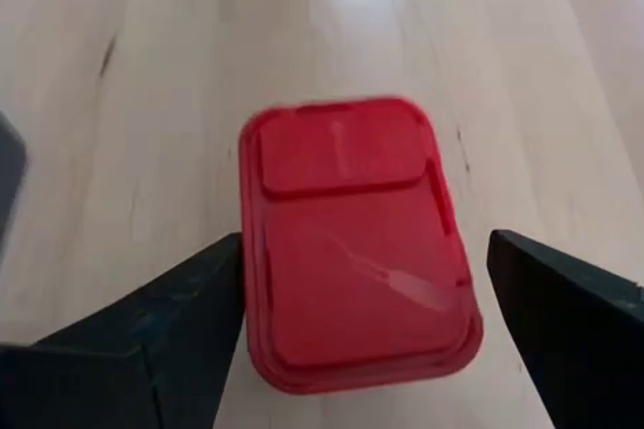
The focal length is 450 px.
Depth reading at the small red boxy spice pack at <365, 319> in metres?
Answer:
0.091
